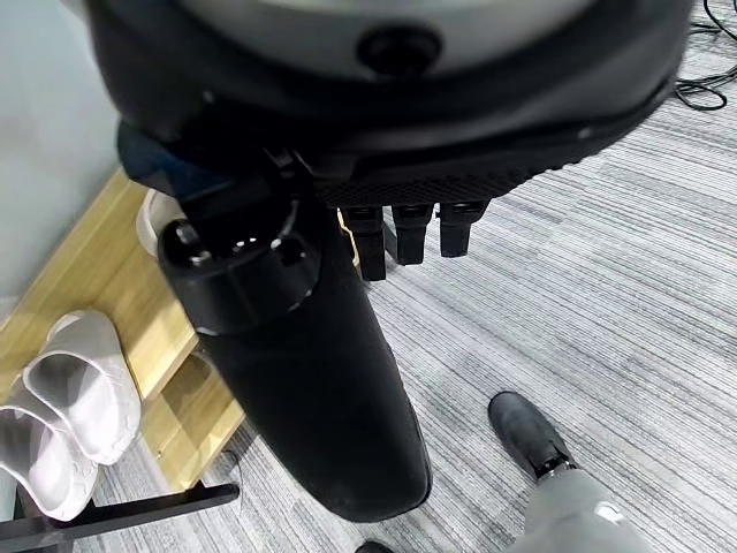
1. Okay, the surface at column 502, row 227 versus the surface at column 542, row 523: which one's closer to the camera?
the surface at column 542, row 523
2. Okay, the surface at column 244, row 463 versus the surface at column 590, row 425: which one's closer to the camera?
the surface at column 590, row 425
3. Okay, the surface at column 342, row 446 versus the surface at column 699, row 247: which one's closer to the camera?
the surface at column 342, row 446
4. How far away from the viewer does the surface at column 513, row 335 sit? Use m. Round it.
approximately 0.59 m
